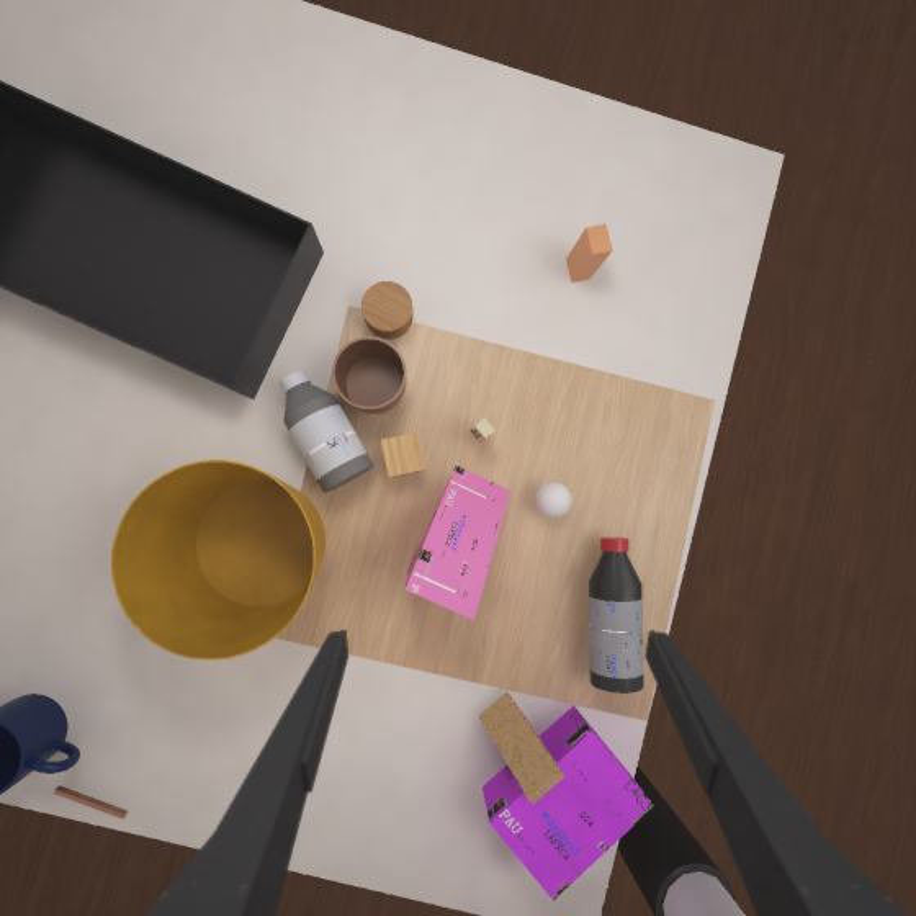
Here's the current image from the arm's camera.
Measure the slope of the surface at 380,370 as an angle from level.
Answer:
~0 degrees
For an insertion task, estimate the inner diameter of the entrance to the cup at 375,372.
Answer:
~2.8 in
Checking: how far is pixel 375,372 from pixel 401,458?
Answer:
~4.4 in
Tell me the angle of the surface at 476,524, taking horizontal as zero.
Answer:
~44 degrees
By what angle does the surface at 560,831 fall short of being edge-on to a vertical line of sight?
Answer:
~90 degrees
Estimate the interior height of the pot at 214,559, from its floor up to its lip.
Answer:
~5.3 in
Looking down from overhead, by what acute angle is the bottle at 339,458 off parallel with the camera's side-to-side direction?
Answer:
~60 degrees
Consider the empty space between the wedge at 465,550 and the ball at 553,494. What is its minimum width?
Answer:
~1.2 in
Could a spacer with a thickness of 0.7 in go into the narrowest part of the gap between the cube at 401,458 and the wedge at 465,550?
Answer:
yes
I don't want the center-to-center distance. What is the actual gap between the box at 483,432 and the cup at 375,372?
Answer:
~3.3 in
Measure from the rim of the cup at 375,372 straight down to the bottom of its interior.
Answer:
~2.4 in
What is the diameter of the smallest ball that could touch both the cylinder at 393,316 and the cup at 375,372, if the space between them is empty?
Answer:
~0.6 in
